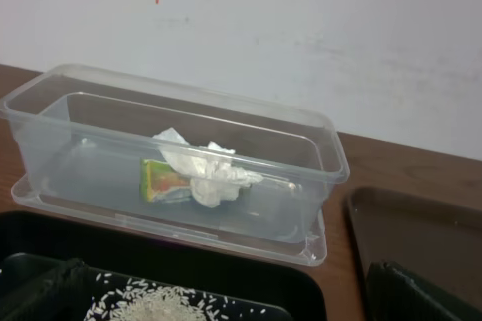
- What side-to-side motion aligns the claw with the black tray at (19, 242)?
- Left by 17.8cm.
- Looking at this photo, what's the depth of the black tray at (19, 242)?
- About 27.4cm.
- How far left or right should I steer the arm to line up with the tissue?
- Left by 0.9cm.
- I need the approach-axis distance from the fingertips to the tissue.
- About 19.0cm.
